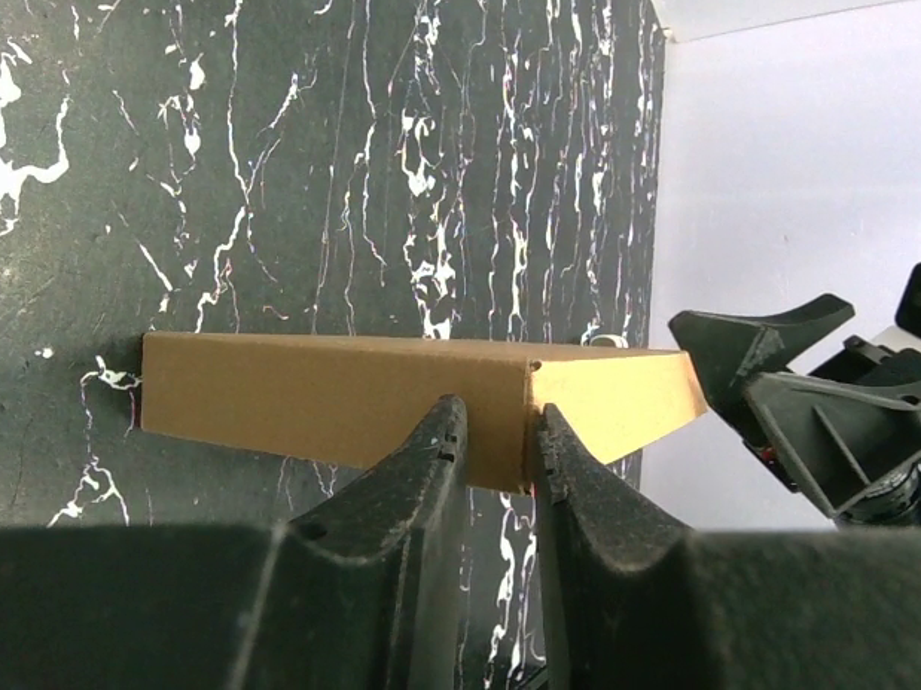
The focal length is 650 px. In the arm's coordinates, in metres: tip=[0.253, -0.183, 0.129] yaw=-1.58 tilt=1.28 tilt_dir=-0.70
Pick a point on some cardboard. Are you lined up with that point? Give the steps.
Cardboard: at (320, 399)
Going straight down, the gripper lands at: (359, 404)
Offset right in the image ~ -0.002 m
Offset up in the image ~ 0.001 m
Image right, in the arm's axes = (cos(yaw), sin(yaw)) = (cos(-1.58), sin(-1.58)) = (-0.009, -1.000)
Image up, in the arm's axes = (-sin(yaw), cos(yaw)) = (1.000, -0.009)
Move = offset right * image right + offset up * image up = -0.002 * (-0.009, -1.000) + 0.001 * (1.000, -0.009) = (0.001, 0.002) m
New position = tip + move = (0.253, -0.183) + (0.001, 0.002) = (0.254, -0.181) m
Length of the move = sqrt(0.001**2 + 0.002**2) = 0.002 m
Lined up (within 0.02 m)? 0.002 < 0.02, so yes
